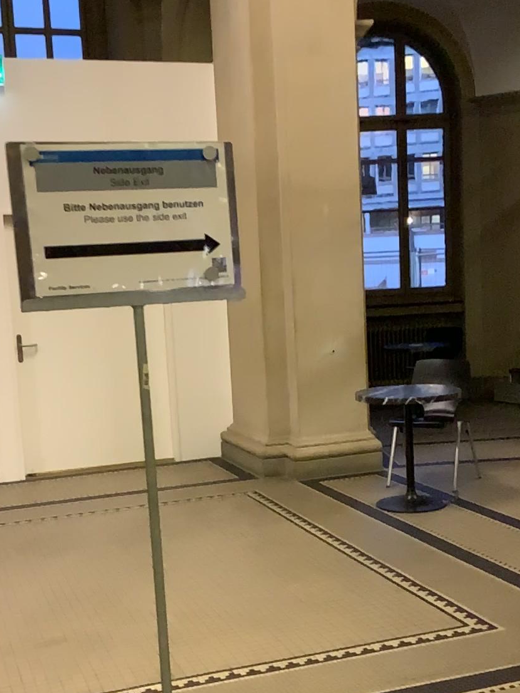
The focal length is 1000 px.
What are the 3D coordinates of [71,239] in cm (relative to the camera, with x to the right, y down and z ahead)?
(-38, -22, 202)

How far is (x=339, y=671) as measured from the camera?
11.8ft

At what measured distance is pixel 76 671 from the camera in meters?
3.68

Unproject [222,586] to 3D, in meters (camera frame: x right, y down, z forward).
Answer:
(-0.18, 1.14, 4.68)

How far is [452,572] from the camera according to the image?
464 centimetres

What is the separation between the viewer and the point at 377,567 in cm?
483

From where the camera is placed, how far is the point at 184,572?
16.1ft

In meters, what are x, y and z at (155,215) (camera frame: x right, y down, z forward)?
(-0.21, -0.27, 2.07)

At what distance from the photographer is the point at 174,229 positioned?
2082 mm

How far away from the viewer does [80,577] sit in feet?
15.9

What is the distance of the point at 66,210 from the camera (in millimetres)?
2020

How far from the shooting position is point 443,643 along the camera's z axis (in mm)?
3798
